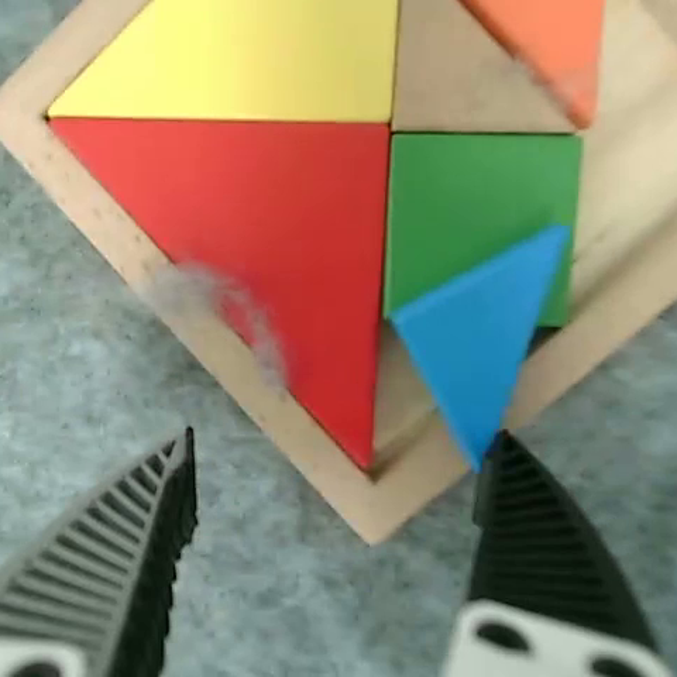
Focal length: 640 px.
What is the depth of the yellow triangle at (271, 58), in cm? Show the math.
Physical size ≈ 5.7 cm
Endpoints: (97, 56), (392, 61)
Size in the image = √((392 − 97)² + (61 − 56)²) = 295 px
Distance = focal length × physical size / size in the image = 640 × 5.7 / 295 = 12.4 cm
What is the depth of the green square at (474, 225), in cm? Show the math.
Physical size ≈ 3.5 cm
Endpoints: (388, 225), (574, 225)
Size in the image = 574 − 388 = 186 px
Distance = focal length × physical size / size in the image = 640 × 3.5 / 186 = 12.0 cm
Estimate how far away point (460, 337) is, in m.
0.117
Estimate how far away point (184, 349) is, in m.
0.141
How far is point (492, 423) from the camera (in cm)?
11.9
